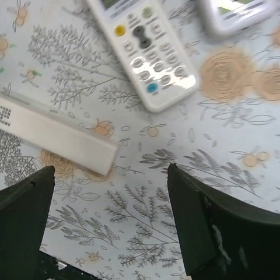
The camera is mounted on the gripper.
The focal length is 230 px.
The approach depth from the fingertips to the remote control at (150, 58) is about 8.7 centimetres.
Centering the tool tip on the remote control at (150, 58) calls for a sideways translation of 3.1 centimetres to the right.
